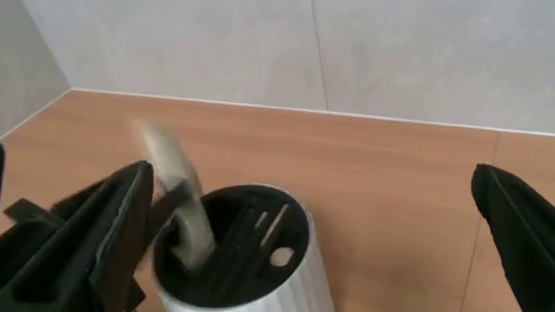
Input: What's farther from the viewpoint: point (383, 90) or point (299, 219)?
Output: point (383, 90)
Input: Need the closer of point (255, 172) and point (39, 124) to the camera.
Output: point (255, 172)
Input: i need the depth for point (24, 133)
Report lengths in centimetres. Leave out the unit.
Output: 109.3
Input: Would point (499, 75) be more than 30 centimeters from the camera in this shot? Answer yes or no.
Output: yes
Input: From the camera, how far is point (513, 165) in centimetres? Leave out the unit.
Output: 64.5
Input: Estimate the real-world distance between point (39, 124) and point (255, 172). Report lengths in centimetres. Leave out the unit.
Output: 68.7
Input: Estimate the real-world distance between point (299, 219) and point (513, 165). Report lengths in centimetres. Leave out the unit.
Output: 42.2
